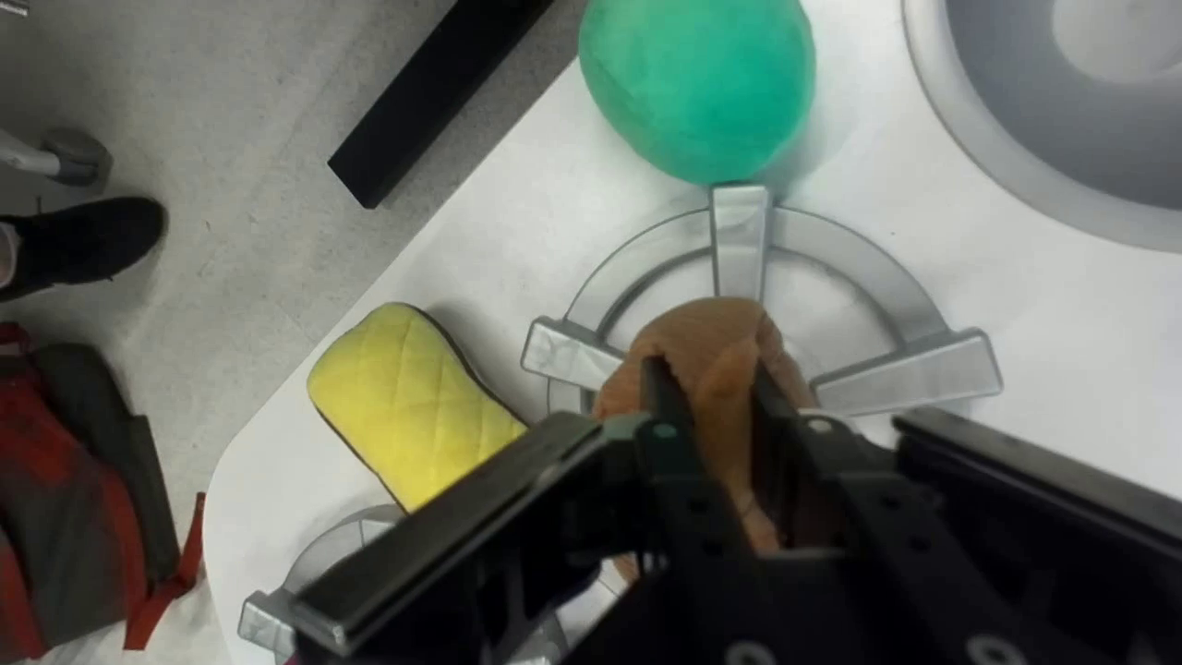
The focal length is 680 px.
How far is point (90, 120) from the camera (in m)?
0.914
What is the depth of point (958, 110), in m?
0.198
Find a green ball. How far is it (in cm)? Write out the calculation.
Pixel: (699, 66)
Opposite edges: (590, 91), (813, 91)
Apparent size = 813 - 590 = 223 px
Real size ≈ 5.8 cm
Depth = focal length × real size / apparent size = 680 × 5.8 / 223 = 17.7 cm
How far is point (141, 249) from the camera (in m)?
0.906
